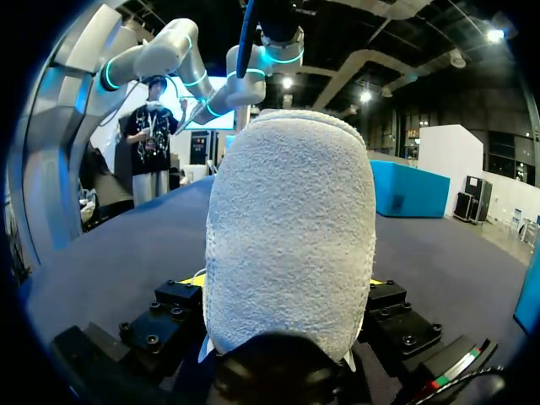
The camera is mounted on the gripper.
Input: Quick one: depth of the point at [307, 148]?
Output: 6.2 cm.
Input: Identify the one closer to the camera: the point at [176, 245] or the point at [413, 116].
Output: The point at [176, 245].
Input: Find which of the point at [344, 71] and the point at [153, 248] lies farther from the camera.
Output: The point at [344, 71].
Input: Need to know the nearer one: the point at [366, 191] or the point at [405, 126].
Output: The point at [366, 191].
Input: Measure the point at [405, 126] to the point at [413, 116], straight line.
Output: 53.3 cm.
